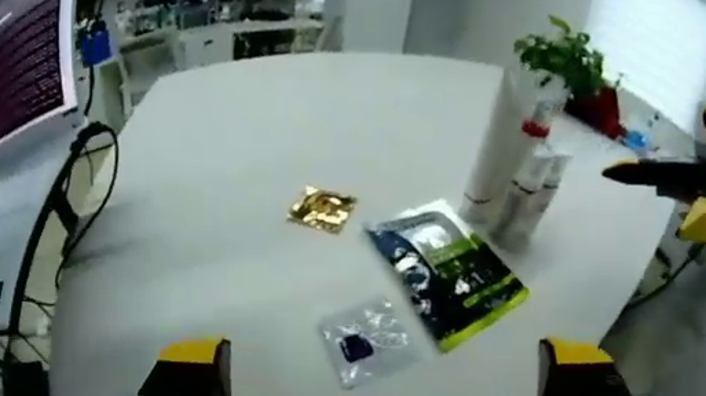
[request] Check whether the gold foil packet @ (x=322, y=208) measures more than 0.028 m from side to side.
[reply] yep
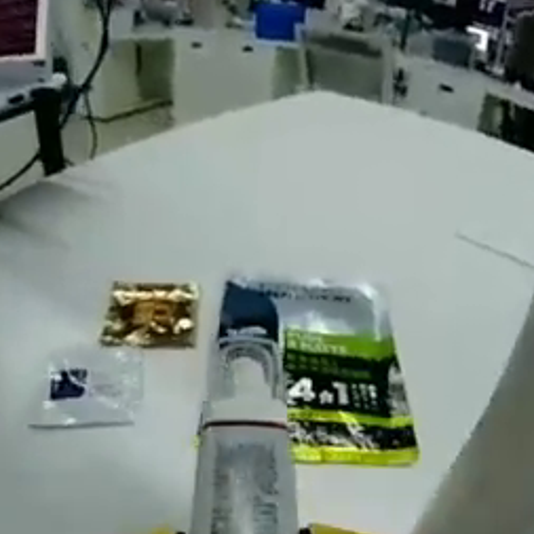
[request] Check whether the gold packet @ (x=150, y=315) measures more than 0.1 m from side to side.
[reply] nope
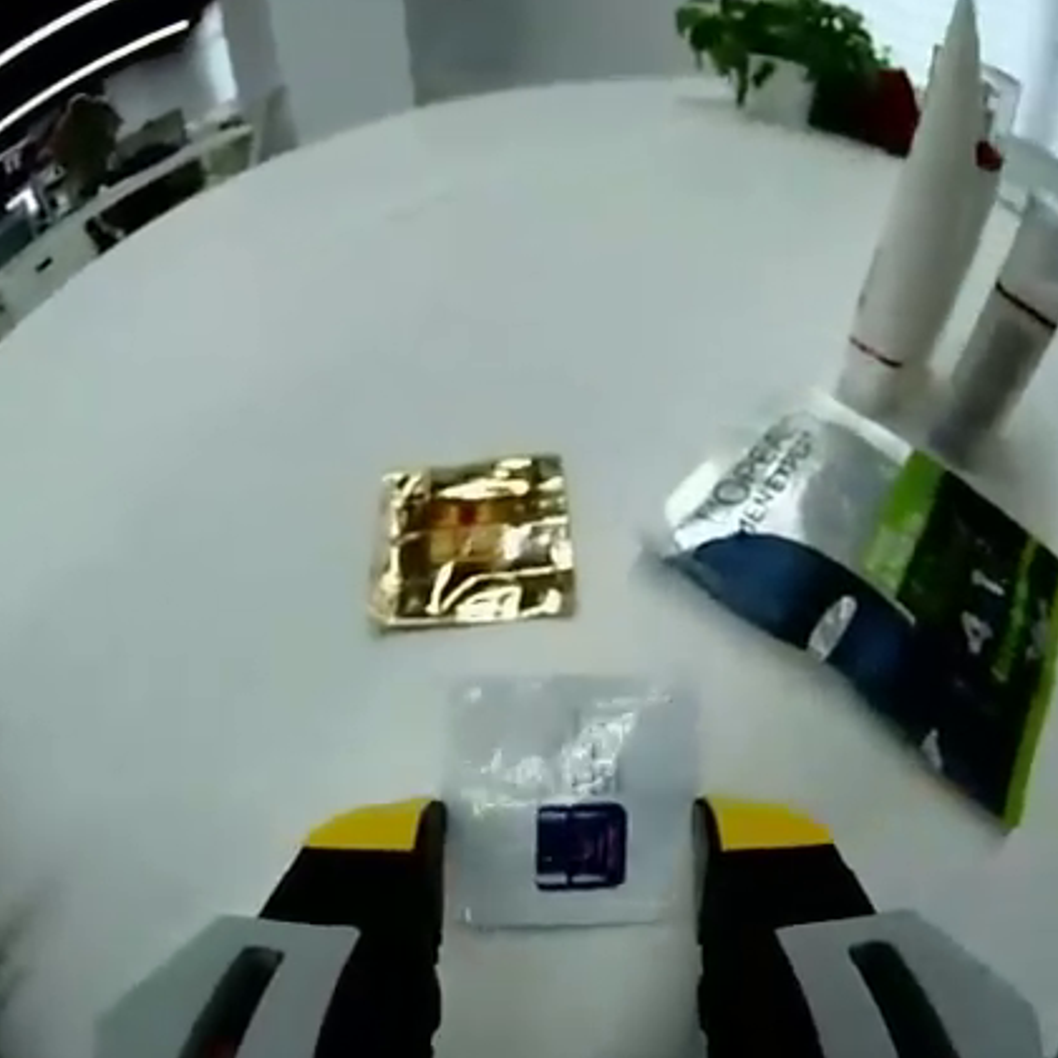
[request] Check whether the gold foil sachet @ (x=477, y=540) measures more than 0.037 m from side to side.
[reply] yep
